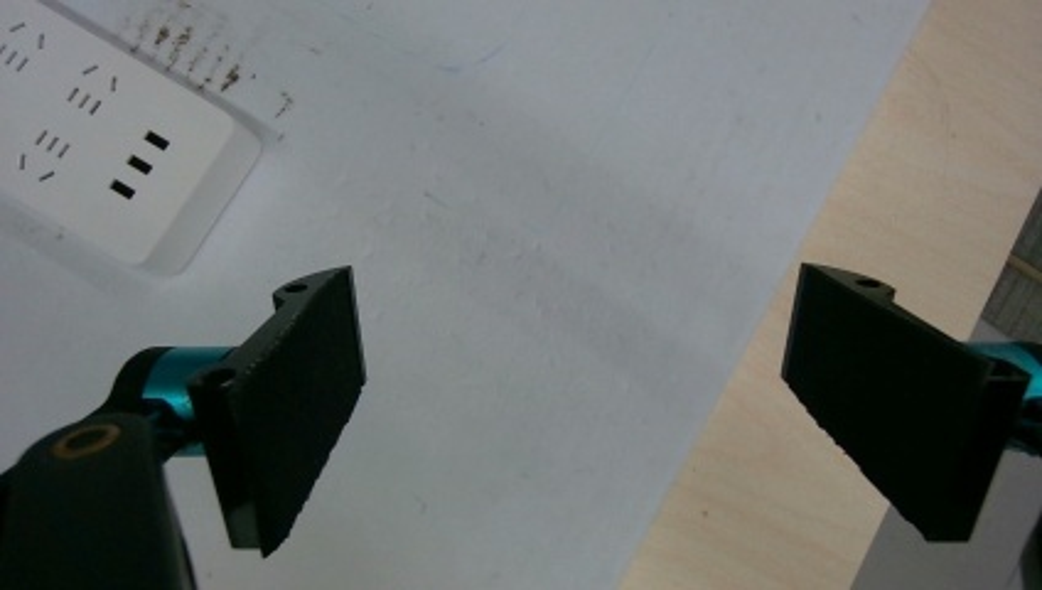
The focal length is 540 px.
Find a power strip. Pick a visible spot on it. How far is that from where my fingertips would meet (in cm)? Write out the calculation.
Where the fingertips would meet: at (562, 325), depth ≈ 11.2 cm
Power strip: at (99, 158), depth ≈ 25.2 cm
Forward = object depth - fingertip depth = 25.2 - 11.2 = 14.0 cm
Right of the fingertips ≈ -20.8 cm
Down from the fingertips ≈ -7.1 cm
Total distance = √(forward² + right² + down²) = √(14.0² + (-20.8)² + (-7.1)²) = 26.1 cm
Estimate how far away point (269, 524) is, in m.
0.071
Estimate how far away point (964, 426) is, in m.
0.068
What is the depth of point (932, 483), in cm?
7.4
